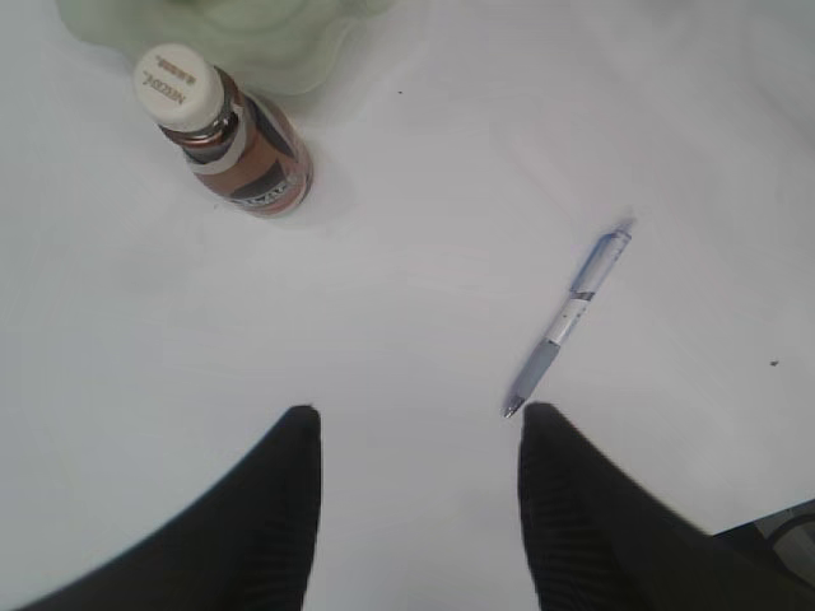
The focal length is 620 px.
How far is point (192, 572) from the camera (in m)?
0.068
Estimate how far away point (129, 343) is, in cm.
40.8
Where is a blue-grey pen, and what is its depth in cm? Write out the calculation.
Pixel: (613, 242)
Opposite edges: (504, 416), (627, 220)
Span in the image = sqrt((627 - 504)^2 + (416 - 220)^2) = 231 px
Real span: about 14.9 cm
Distance from the camera = focal length * real span / span in the image = 620 * 14.9 / 231 = 40.0 cm
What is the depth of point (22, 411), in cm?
40.7
